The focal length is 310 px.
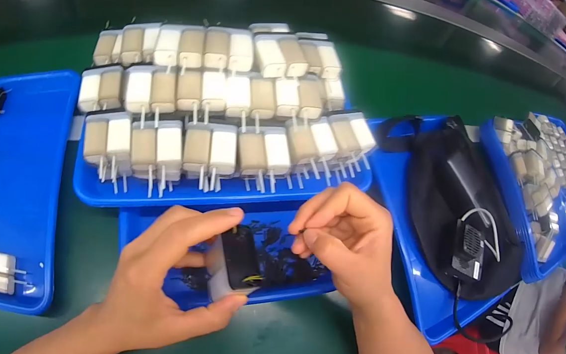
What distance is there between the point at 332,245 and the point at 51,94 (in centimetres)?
40.2

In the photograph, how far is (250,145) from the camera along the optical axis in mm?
281

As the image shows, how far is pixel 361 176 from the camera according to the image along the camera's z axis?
0.351m

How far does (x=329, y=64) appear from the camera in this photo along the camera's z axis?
320 millimetres

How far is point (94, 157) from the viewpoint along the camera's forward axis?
0.788ft

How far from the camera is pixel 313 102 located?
28.7cm

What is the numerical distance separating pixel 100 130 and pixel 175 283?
0.579 feet

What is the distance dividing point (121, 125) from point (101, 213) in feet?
0.387

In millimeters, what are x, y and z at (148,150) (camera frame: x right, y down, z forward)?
(-118, -22, 249)

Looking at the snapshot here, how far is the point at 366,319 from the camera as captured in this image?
0.260m

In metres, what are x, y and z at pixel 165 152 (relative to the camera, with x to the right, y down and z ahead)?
(-0.102, -0.021, 0.253)

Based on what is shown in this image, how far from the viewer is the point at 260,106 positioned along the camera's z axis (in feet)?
0.915

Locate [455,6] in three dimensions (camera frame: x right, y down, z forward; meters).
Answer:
(1.079, -0.965, 1.402)

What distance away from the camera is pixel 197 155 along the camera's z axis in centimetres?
25.8

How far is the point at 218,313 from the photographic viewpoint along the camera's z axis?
188 mm
